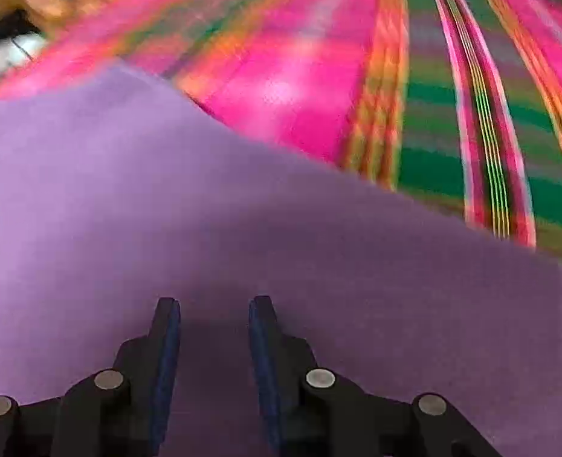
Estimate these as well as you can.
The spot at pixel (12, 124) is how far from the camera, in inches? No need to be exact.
9

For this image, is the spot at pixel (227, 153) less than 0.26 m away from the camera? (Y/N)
Y

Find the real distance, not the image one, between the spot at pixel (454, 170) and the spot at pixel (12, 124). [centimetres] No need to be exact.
31

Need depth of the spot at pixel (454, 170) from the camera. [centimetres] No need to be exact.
17

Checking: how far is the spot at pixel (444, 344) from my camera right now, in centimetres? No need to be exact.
11

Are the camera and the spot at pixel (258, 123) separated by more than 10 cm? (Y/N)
Y

